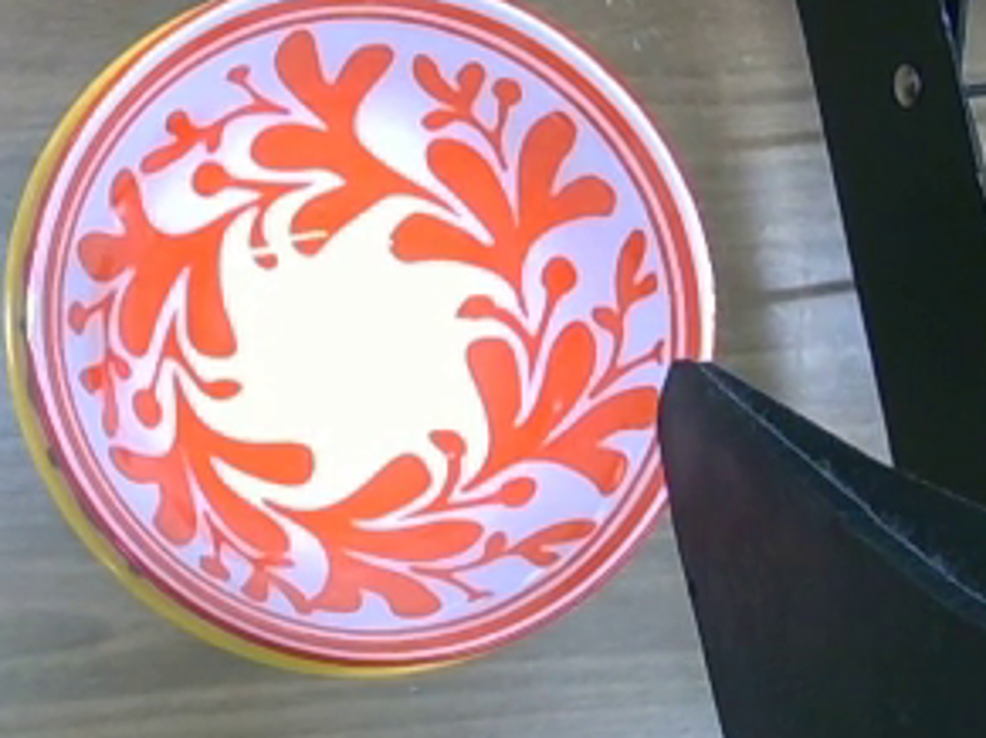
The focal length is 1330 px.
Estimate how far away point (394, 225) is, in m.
0.263
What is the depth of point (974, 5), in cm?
33.7
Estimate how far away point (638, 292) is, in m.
0.239
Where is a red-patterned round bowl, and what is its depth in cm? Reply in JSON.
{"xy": [357, 262], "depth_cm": 26.3}
